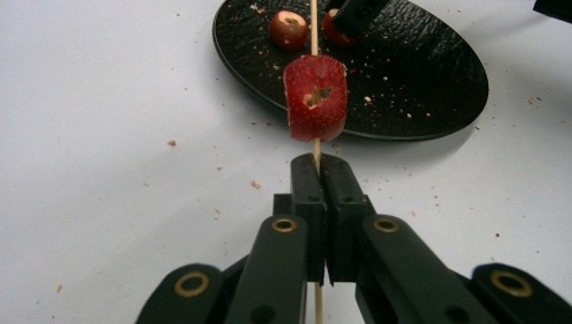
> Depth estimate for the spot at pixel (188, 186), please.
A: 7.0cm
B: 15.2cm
B
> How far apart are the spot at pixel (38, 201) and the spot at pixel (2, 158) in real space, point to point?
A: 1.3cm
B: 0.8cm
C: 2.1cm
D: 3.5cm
D
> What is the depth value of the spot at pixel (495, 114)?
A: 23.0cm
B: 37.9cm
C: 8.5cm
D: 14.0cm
A
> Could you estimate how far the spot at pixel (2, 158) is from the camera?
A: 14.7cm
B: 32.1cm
A
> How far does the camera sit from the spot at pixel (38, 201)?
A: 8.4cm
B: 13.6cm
B
